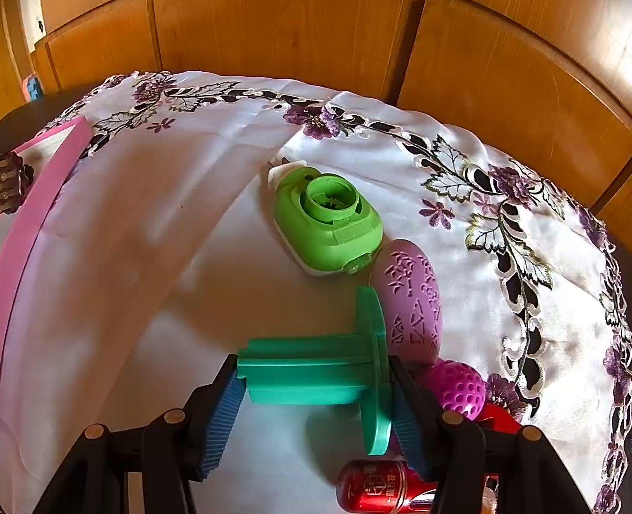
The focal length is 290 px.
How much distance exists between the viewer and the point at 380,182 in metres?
0.211

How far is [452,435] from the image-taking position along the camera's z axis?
61mm

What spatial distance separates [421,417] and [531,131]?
40.0cm

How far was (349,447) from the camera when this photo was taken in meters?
0.112

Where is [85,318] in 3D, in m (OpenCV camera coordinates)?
(-0.133, 0.032, 0.124)

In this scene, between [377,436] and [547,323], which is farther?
[547,323]

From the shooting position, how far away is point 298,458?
4.22 inches

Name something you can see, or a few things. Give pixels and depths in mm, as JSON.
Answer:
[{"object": "magenta dimpled ball", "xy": [456, 390], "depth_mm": 95}, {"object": "white embroidered cloth", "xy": [179, 237], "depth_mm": 162}, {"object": "pink oval case", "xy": [412, 299], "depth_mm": 133}, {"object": "red can", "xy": [384, 486], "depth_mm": 83}]

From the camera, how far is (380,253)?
15.3 cm

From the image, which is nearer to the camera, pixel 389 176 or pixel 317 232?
pixel 317 232

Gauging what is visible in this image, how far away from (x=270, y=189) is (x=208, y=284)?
7.8 cm

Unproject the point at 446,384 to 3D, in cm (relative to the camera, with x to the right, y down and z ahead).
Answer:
(5.2, 4.9, 9.8)

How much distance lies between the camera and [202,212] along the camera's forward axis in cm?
17.5

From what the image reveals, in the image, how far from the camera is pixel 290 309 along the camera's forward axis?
149mm

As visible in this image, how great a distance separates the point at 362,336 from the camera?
0.358ft

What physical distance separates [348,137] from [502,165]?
0.579ft

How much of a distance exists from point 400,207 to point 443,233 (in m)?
0.036
